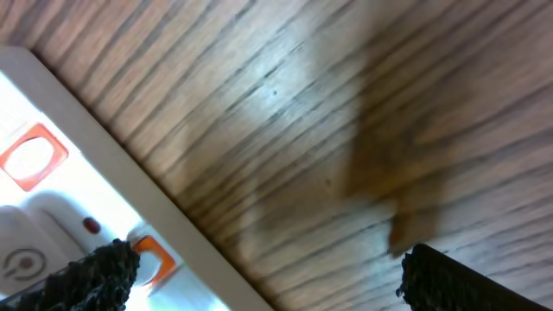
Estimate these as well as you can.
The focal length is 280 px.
**Hey, is the red switch at x=32, y=157 within 6.1 cm of your fingertips right now?**
no

